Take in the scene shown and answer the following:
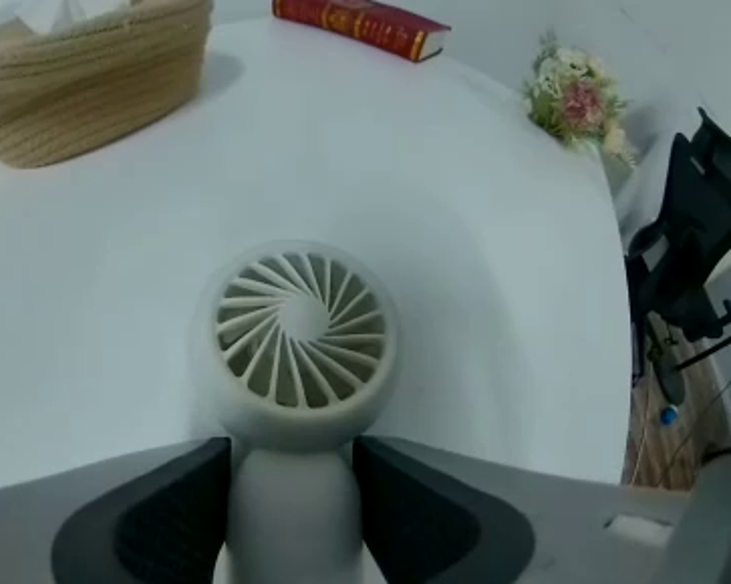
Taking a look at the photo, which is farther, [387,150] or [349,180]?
[387,150]

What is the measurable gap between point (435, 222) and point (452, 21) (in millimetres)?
754

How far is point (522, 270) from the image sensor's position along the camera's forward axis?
23.5 cm

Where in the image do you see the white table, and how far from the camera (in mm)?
[15,331], 78 mm

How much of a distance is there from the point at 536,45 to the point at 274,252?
0.941 metres

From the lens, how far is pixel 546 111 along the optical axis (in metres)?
0.372

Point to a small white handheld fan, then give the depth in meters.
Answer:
(303, 331), 0.095 meters

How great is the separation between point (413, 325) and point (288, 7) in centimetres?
50.0

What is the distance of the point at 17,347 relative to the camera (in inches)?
3.01

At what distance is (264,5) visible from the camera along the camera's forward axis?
1.077ft

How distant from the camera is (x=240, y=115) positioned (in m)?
0.191

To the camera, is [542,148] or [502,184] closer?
[502,184]

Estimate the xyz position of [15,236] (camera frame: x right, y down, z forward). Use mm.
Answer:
(-179, -29, 93)

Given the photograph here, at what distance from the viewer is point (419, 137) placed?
26.7 cm

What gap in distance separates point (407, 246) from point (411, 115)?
0.174 meters

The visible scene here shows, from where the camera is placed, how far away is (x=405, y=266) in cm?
18.4

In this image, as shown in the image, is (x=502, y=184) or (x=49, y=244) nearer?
(x=49, y=244)

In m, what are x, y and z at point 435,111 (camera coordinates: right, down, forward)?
(0.084, -0.196, 0.311)

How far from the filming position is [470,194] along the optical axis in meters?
0.255
